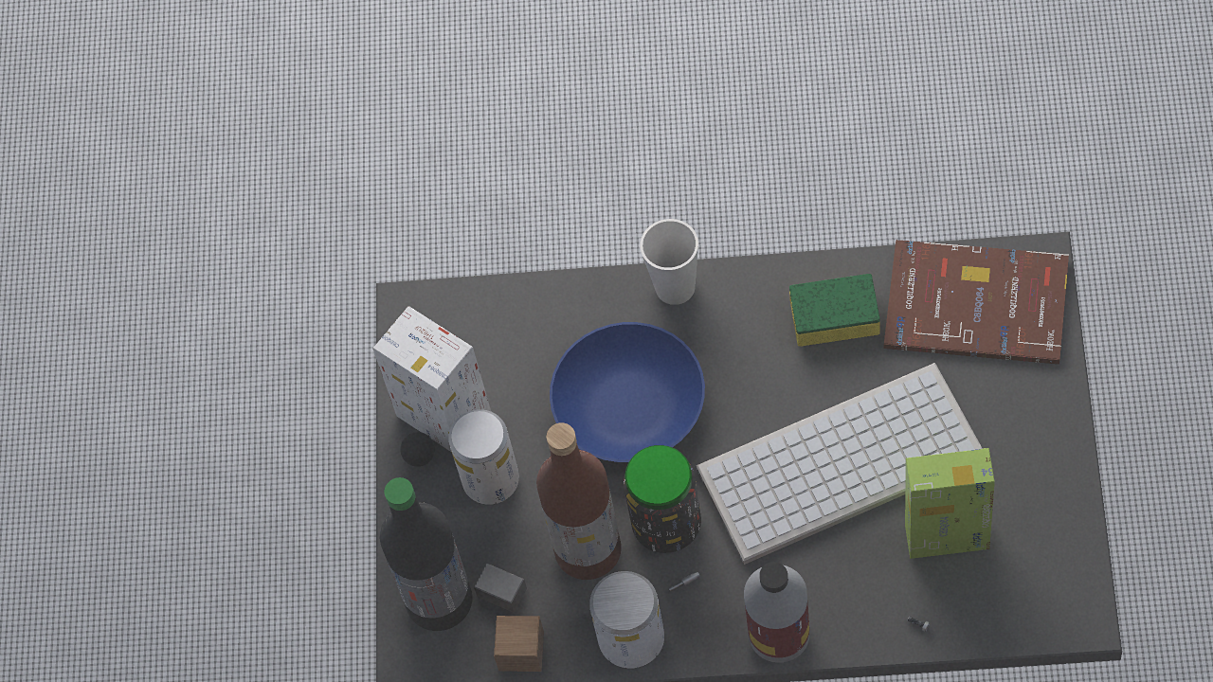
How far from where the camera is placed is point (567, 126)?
4.335 meters

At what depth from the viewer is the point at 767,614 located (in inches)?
122.12

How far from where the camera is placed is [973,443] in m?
3.295

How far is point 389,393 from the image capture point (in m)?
3.335

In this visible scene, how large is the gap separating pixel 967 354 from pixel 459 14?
4.460 ft

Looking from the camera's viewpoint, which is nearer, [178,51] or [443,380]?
[443,380]

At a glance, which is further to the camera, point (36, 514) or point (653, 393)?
point (36, 514)

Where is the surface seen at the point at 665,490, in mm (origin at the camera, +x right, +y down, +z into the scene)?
(64, 162, 3172)

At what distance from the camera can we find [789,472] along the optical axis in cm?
329.6

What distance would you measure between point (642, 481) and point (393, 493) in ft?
1.009

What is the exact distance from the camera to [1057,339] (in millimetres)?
3348

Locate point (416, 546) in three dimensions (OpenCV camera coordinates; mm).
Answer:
(-201, 217, 3080)

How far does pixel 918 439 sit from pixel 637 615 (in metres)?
0.405

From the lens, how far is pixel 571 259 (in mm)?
4232

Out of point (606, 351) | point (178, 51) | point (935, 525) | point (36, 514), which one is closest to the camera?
point (935, 525)

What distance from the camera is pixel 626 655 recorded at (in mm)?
3185

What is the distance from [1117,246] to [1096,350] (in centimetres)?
17.0
